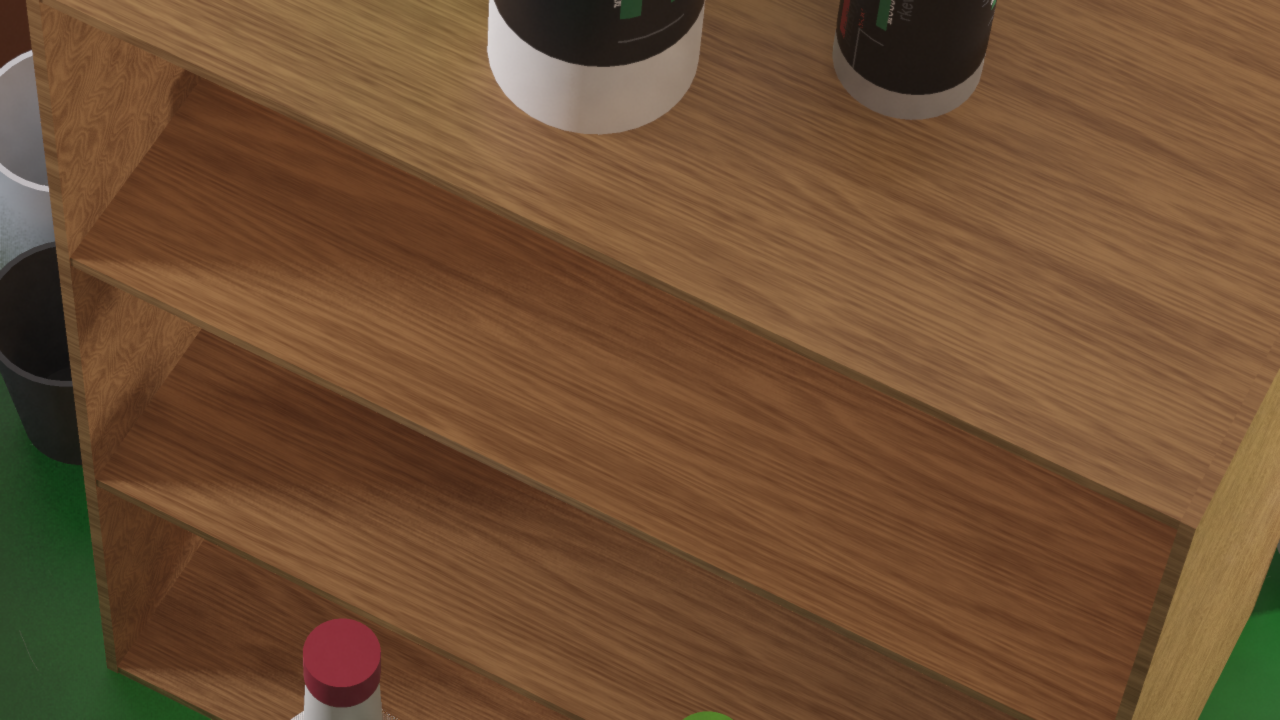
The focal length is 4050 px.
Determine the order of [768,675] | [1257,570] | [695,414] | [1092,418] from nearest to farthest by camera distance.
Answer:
[1092,418] < [695,414] < [768,675] < [1257,570]

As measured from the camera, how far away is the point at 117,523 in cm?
179.5

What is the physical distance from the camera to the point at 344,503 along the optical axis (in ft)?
5.715

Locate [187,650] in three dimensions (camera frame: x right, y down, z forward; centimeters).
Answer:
(-21.1, 13.6, 189.2)

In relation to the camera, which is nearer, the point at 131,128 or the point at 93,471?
the point at 131,128

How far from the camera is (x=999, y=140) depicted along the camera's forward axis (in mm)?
1442

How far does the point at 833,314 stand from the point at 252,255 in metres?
0.302

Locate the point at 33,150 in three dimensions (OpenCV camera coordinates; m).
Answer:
(-0.300, -0.104, 2.004)

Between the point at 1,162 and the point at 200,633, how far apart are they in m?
0.263

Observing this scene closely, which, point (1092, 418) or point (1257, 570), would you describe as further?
point (1257, 570)

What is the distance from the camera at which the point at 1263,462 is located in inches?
60.43

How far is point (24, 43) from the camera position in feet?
8.239

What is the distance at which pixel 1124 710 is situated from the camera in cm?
147.3

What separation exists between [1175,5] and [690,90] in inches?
7.21

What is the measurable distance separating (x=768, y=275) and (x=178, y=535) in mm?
556

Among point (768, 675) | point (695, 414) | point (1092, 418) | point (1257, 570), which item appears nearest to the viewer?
point (1092, 418)

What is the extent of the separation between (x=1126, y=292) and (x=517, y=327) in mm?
284

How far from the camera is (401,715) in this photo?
188.0 centimetres

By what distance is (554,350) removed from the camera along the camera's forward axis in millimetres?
1587

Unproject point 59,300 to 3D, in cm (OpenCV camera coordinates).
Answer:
(-27.7, -2.8, 193.6)

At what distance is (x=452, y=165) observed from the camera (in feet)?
4.669

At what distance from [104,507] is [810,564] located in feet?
1.233
